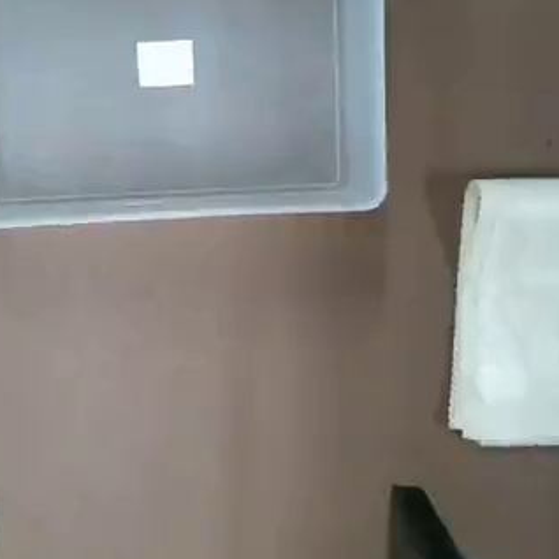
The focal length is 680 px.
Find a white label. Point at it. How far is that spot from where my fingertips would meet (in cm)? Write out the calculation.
Where the fingertips would meet: at (195, 496), depth ≈ 15.6 cm
White label: at (166, 64), depth ≈ 56.5 cm
Ahead = object depth - fingertip depth = 56.5 - 15.6 = 40.9 cm
Right of the fingertips ≈ -4.6 cm
Down from the fingertips ≈ -22.6 cm
Total distance = √(ahead² + right² + down²) = √(40.9² + (-4.6)² + (-22.6)²) = 47.0 cm
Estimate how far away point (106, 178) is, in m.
0.58
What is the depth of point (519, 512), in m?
0.61
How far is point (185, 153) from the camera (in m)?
0.57
